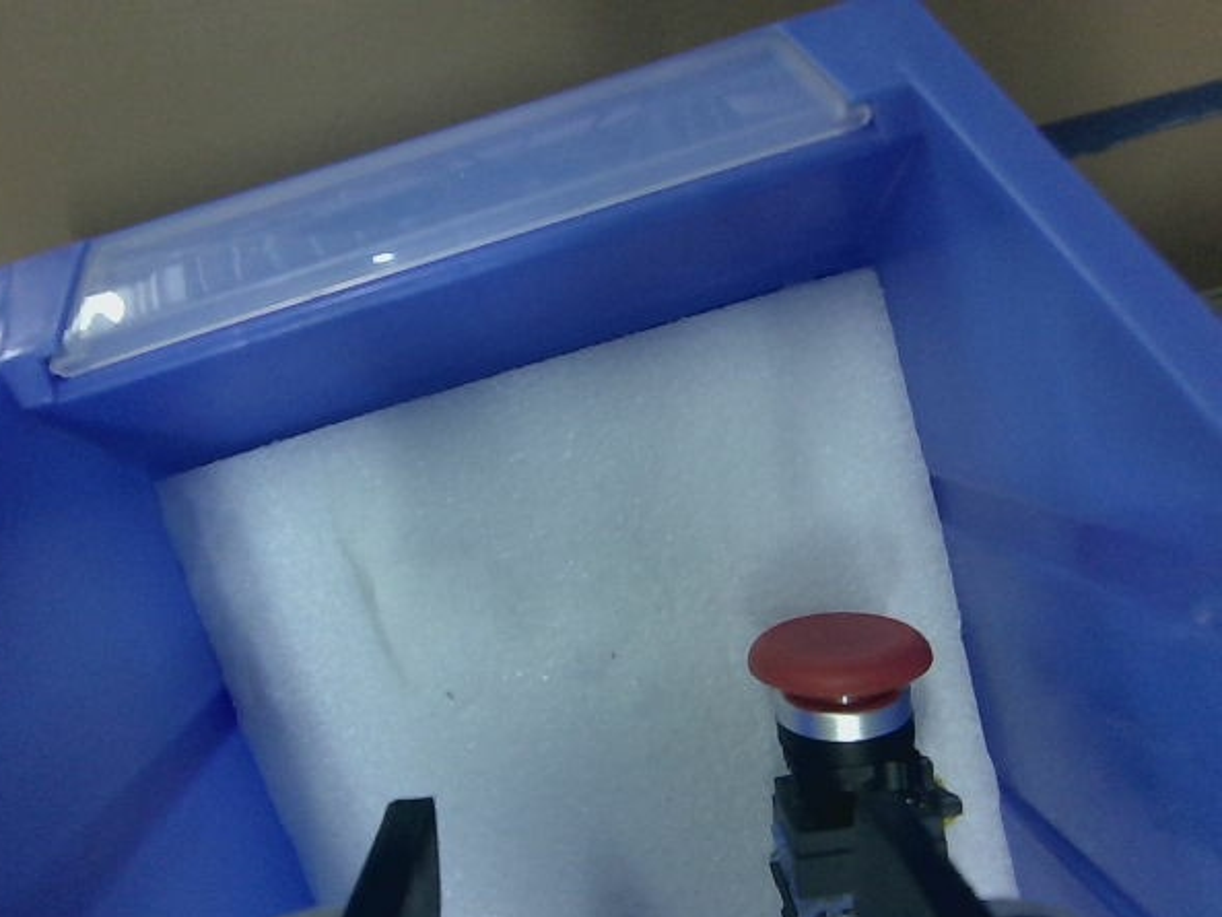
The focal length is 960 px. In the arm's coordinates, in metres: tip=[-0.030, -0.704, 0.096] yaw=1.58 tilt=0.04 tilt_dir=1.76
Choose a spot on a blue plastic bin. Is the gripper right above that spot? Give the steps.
Blue plastic bin: at (89, 814)
Spot straight below the gripper: (610, 704)
Gap right in the picture ≈ -0.098 m
Gap up in the picture ≈ 0.002 m
Picture right, in the arm's axes = (cos(yaw), sin(yaw)) = (cos(1.58), sin(1.58)) = (-0.009, 1.000)
Picture up, in the arm's axes = (-sin(yaw), cos(yaw)) = (-1.000, -0.009)
Move = gap right * picture right + gap up * picture up = -0.098 * (-0.009, 1.000) + 0.002 * (-1.000, -0.009) = (-0.001, -0.098) m
New position = tip + move = (-0.030, -0.704) + (-0.001, -0.098) = (-0.031, -0.802) m
Length of the move = sqrt((-0.001)^2 + (-0.098)^2) = 0.098 m
Lined up (within 0.02 m)? 0.098 >= 0.02, so no
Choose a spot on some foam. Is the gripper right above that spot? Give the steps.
Foam: at (487, 596)
Spot straight below the gripper: (610, 704)
Gap right in the picture ≈ -0.029 m
Gap up in the picture ≈ 0.027 m
Picture right, in the arm's axes = (cos(yaw), sin(yaw)) = (cos(1.58), sin(1.58)) = (-0.009, 1.000)
Picture up, in the arm's axes = (-sin(yaw), cos(yaw)) = (-1.000, -0.009)
Move = gap right * picture right + gap up * picture up = -0.029 * (-0.009, 1.000) + 0.027 * (-1.000, -0.009) = (-0.027, -0.029) m
New position = tip + move = (-0.030, -0.704) + (-0.027, -0.029) = (-0.057, -0.733) m
Length of the move = sqrt((-0.027)^2 + (-0.029)^2) = 0.040 m
Lined up (within 0.02 m)? 0.040 >= 0.02, so no
